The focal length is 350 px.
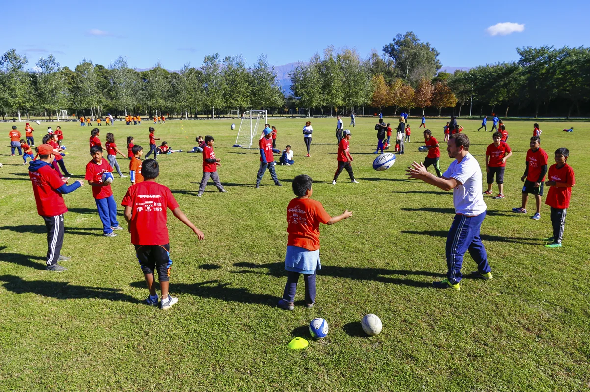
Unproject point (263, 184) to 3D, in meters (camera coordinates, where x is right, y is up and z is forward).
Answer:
(-1.31, 0.46, 14.53)

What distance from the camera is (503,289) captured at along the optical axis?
597cm

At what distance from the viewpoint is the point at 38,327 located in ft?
16.7

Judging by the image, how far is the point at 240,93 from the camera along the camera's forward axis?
78.7 metres

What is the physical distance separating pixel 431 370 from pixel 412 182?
11.6 m

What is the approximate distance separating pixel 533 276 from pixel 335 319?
397cm

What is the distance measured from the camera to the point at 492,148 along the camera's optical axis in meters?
11.3

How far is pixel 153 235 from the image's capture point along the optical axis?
507 centimetres

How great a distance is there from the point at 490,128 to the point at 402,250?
42469 millimetres

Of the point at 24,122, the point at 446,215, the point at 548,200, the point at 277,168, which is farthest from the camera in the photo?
the point at 24,122

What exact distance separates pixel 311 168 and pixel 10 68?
82134 millimetres

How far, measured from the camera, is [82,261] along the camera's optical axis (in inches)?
289

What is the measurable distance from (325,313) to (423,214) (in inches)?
240

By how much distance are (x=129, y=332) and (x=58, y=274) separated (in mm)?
2893

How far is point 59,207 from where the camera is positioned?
6.85 metres

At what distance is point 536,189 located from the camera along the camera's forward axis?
30.8 ft

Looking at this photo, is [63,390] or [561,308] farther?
[561,308]

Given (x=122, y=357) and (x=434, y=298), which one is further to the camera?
(x=434, y=298)

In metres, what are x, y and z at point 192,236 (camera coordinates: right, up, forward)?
(-2.58, -1.03, 8.77)

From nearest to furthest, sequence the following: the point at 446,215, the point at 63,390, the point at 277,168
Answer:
the point at 63,390 < the point at 446,215 < the point at 277,168

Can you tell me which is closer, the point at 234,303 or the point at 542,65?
the point at 234,303

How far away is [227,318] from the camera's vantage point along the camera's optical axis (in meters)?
5.28

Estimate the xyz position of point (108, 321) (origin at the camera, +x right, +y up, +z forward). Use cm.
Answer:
(-280, -189, 524)
